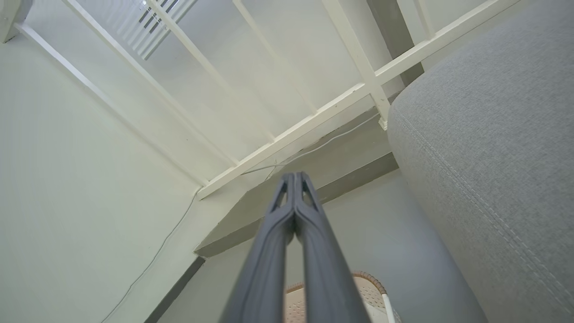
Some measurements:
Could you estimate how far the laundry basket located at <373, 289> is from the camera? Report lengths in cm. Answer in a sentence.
Relative to the camera, the laundry basket located at <373, 289> sits at a depth of 38.8cm.
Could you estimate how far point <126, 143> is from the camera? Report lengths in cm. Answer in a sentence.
Relative to the camera, point <126, 143> sits at a depth of 85.7cm.
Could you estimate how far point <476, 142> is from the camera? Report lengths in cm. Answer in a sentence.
Relative to the camera, point <476, 142> sits at a depth of 22.6cm.
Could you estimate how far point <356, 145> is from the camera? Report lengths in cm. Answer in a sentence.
Relative to the camera, point <356, 145> sits at a depth of 81.3cm.
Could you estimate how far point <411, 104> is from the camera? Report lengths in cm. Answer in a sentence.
Relative to the camera, point <411, 104> sits at a depth of 35.8cm.
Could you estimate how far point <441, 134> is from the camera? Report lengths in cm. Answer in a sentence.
Relative to the camera, point <441, 134> sits at a depth of 27.5cm.
